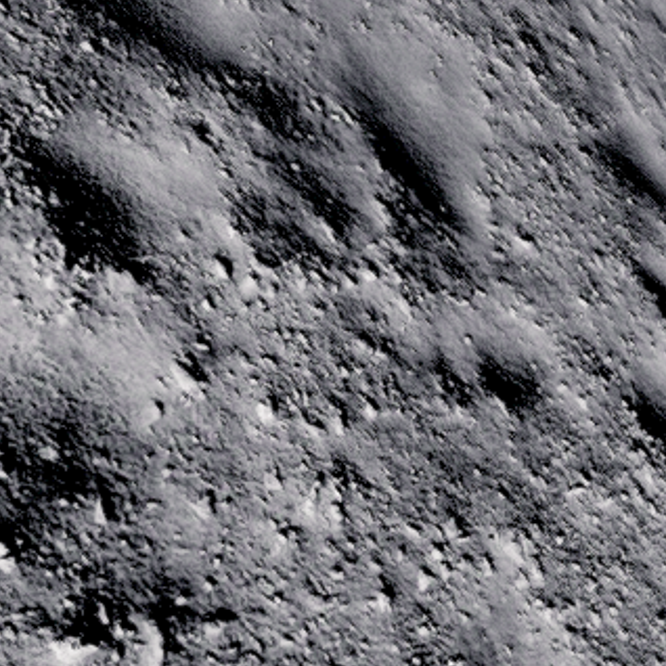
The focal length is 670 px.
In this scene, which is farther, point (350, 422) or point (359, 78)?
point (359, 78)

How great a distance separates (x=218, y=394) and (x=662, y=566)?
9.05 ft

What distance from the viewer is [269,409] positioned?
2.88 m

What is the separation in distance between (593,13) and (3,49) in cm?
550

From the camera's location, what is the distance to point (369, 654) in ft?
9.09

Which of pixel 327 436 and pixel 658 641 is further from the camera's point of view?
pixel 658 641

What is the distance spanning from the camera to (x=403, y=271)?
11.7 feet

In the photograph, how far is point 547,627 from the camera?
3.29 meters

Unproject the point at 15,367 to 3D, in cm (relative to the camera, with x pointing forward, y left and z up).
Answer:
(239, 110, -10)

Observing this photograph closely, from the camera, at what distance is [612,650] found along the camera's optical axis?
345cm

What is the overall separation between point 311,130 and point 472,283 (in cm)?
126

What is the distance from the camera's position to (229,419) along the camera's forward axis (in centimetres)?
276

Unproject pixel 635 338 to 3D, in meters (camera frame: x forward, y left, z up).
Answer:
(4.52, -2.06, -0.01)

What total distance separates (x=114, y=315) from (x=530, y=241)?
9.01 ft

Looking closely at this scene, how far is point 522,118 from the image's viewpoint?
15.6ft

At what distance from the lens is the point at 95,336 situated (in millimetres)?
2575

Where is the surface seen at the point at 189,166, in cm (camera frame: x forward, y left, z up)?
(306, 66, 79)

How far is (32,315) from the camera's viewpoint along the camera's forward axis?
248 cm

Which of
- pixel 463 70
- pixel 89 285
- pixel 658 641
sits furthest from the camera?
pixel 463 70

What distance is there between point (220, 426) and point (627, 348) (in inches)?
116

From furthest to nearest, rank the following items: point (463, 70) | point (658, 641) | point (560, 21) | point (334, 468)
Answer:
point (560, 21)
point (463, 70)
point (658, 641)
point (334, 468)

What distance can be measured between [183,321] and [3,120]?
1.08 m

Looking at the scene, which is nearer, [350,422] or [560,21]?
[350,422]
